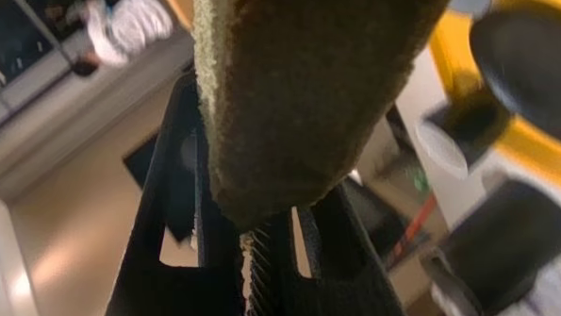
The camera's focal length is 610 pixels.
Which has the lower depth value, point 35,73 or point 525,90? point 525,90
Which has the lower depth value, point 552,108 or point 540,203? point 552,108
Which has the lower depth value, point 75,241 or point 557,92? point 557,92
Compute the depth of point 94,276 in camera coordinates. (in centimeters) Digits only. 411
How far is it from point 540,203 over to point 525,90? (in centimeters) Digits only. 24
